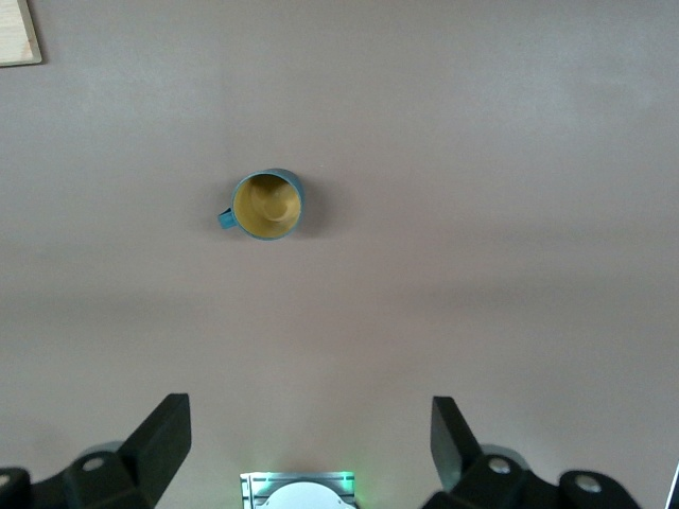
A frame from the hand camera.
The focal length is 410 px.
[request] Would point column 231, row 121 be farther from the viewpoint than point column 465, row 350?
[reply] No
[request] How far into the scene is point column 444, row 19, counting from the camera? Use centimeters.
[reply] 51.2 cm
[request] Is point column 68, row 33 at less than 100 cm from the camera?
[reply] Yes
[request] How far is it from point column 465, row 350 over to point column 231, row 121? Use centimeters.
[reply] 48.4 cm
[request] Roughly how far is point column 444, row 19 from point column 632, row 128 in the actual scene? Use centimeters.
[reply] 29.8 cm
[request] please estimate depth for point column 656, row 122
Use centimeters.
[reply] 55.2 cm
